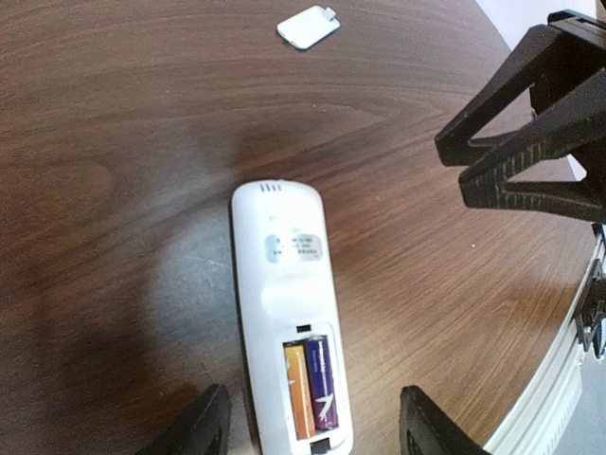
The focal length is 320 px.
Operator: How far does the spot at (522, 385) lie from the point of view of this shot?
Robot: ~9.0 inches
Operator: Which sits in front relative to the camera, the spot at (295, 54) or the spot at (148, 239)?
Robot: the spot at (148, 239)
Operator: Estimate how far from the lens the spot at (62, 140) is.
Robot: ~4.7 inches
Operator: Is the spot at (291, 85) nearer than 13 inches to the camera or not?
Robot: yes
